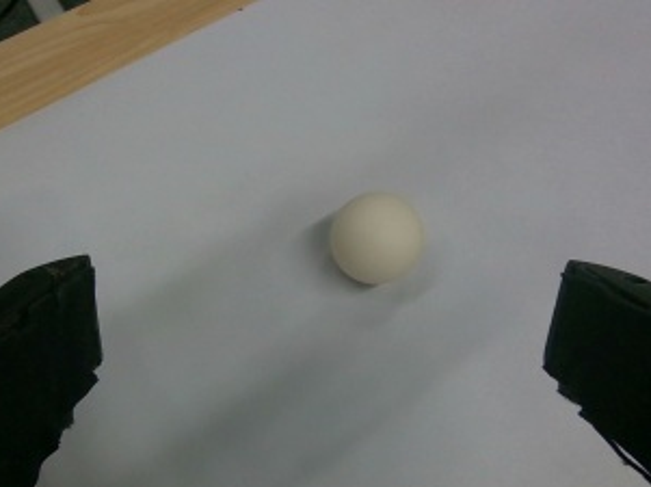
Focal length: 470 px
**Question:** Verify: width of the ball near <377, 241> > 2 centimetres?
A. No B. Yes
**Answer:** B

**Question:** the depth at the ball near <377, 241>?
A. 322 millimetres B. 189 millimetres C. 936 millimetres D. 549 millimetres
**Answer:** B

